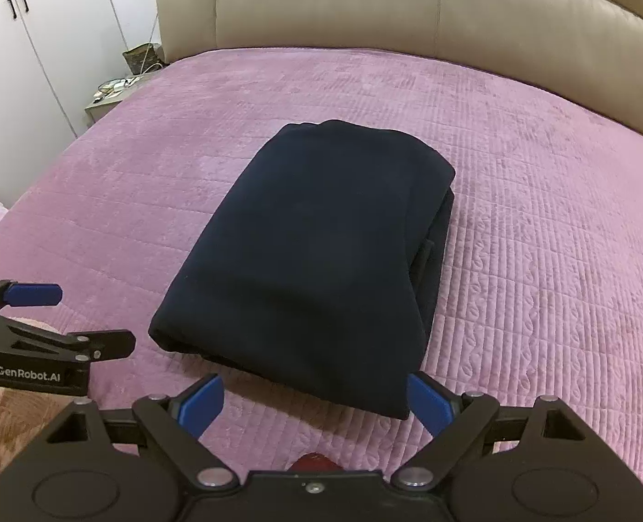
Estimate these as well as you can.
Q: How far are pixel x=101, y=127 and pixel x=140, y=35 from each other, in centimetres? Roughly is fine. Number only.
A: 83
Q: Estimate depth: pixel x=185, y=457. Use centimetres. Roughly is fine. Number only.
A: 6
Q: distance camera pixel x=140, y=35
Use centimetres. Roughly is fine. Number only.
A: 115
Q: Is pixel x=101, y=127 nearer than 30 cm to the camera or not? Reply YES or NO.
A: NO.
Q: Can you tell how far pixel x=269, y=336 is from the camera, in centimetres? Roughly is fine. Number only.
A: 29
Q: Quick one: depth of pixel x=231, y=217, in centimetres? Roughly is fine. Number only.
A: 35
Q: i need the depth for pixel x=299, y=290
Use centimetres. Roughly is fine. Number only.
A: 29
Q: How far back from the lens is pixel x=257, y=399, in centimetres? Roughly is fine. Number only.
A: 31
